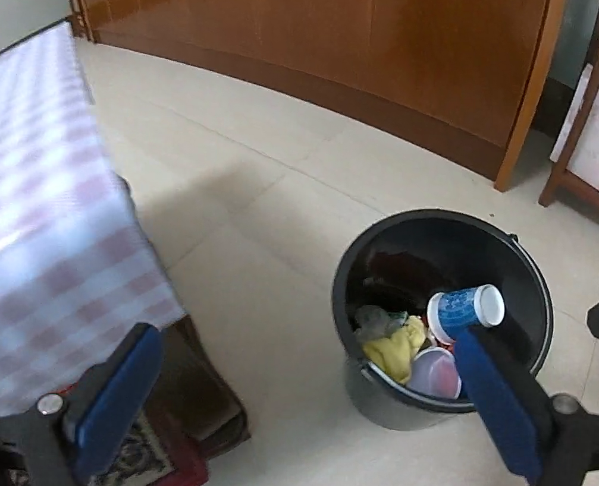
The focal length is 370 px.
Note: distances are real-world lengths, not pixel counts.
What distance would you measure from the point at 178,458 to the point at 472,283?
442mm

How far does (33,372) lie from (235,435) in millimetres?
306

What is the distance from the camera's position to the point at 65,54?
28.9 cm

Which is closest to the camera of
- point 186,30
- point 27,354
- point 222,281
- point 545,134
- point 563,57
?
point 27,354

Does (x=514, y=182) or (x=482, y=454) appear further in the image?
(x=514, y=182)

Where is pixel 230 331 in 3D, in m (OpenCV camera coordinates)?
(-0.114, 0.148, 0.584)

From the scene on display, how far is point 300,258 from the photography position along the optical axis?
26.67 inches

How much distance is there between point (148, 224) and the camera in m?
0.746

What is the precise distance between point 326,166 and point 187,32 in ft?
2.785

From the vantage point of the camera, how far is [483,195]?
0.770m

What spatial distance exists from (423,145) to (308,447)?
29.38 inches

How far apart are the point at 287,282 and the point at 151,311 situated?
467mm

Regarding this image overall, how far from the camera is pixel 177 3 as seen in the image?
3.547ft

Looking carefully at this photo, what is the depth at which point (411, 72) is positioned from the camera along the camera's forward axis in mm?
751

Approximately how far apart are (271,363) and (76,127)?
459 mm

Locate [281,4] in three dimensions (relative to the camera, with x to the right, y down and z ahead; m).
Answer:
(-0.053, -0.649, 0.838)

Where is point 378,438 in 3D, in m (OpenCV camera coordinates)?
(0.113, 0.285, 0.464)

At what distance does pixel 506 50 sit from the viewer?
56.4 centimetres

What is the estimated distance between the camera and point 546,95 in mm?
887

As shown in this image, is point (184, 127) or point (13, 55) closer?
point (13, 55)

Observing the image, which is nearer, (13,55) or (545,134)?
(13,55)

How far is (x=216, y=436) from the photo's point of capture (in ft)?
1.238

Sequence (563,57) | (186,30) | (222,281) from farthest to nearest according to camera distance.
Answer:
(186,30)
(563,57)
(222,281)
